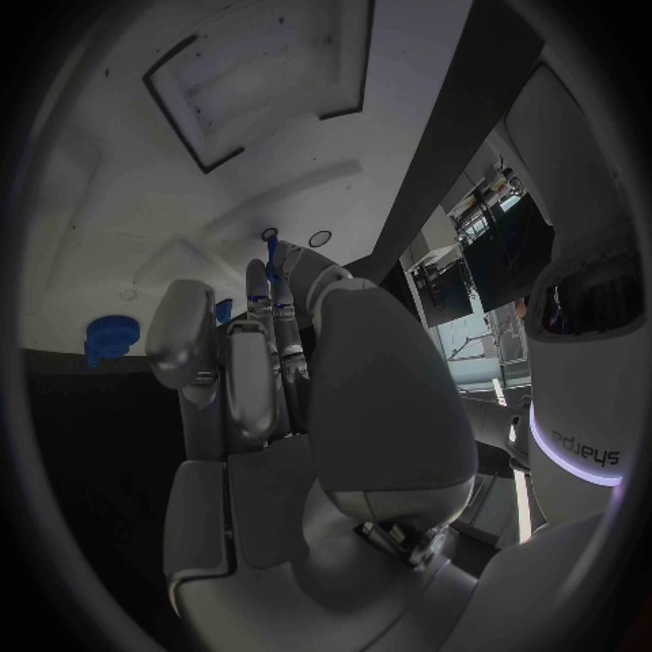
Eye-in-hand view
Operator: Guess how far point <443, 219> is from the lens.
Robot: 134.6 centimeters
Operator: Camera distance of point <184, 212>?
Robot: 7.8 centimeters
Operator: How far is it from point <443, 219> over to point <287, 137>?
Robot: 184.4 centimeters
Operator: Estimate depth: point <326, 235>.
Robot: 16.2 centimeters
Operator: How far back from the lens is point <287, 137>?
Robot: 7.1 centimeters
